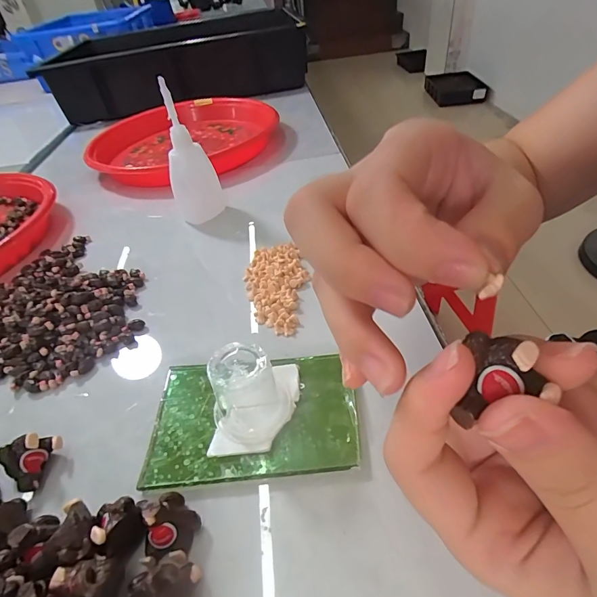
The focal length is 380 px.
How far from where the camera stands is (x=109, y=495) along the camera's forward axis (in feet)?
0.572

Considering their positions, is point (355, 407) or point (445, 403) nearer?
point (445, 403)

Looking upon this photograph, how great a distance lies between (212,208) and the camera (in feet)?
1.169

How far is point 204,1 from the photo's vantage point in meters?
1.753

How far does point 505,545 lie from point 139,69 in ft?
2.408

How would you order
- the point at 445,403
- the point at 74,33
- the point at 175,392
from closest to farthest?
the point at 445,403 → the point at 175,392 → the point at 74,33

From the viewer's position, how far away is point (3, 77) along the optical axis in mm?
948

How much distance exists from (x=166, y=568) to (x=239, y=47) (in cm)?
68.9

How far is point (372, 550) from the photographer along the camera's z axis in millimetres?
147

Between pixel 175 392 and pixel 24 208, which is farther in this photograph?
pixel 24 208

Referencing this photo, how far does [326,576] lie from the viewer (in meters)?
0.144

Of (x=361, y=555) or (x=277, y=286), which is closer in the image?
(x=361, y=555)

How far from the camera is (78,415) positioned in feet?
0.690

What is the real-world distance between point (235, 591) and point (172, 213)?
0.290 meters

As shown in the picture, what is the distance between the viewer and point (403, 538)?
14.8cm

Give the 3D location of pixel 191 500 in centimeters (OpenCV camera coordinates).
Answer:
(-4.8, 9.0, 16.8)

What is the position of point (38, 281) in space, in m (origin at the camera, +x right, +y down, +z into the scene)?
(-0.204, -0.014, 0.296)

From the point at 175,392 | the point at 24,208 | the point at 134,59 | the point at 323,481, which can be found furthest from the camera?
the point at 134,59

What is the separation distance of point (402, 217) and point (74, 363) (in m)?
0.219

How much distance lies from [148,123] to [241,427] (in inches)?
20.34

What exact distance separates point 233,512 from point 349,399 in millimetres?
74

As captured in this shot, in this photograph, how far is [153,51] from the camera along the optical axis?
0.575m

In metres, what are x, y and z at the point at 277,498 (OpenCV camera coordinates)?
(-0.009, 0.088, 0.166)
